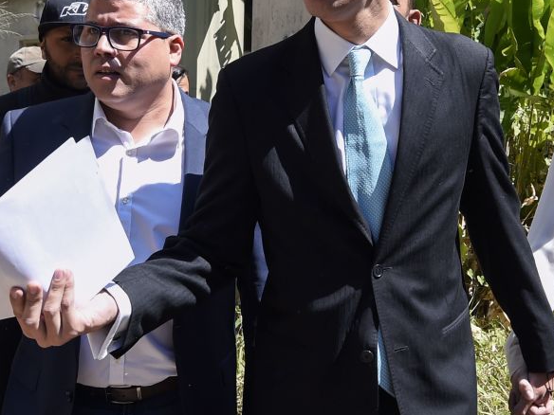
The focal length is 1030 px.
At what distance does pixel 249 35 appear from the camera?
9.92m

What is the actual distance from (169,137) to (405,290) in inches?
32.3

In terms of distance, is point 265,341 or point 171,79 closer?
point 265,341

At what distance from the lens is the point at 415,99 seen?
232 centimetres

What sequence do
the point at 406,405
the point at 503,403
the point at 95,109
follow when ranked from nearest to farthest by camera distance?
the point at 406,405, the point at 95,109, the point at 503,403

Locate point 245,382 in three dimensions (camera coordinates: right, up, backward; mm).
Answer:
(-78, -432, -2537)

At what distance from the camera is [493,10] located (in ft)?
23.0

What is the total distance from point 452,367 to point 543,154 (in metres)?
4.55

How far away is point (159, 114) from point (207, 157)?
455 millimetres

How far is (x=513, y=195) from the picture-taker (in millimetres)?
2514

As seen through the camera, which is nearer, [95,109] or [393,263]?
[393,263]

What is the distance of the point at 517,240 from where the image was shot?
2451 millimetres

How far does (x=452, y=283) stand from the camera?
7.90 ft

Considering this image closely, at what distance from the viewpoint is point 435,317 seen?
2338mm

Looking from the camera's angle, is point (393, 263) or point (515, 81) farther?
point (515, 81)

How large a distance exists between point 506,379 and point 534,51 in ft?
8.54

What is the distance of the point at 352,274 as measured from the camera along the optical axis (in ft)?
7.43

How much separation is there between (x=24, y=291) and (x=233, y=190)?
581 mm

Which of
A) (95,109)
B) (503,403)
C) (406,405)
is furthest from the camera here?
(503,403)

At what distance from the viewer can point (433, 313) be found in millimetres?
2334

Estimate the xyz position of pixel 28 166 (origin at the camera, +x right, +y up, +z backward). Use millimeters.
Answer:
(-640, 107, -2708)

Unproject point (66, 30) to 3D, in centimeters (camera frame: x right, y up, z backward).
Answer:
(-71, 60, -352)

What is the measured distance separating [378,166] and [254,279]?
515mm
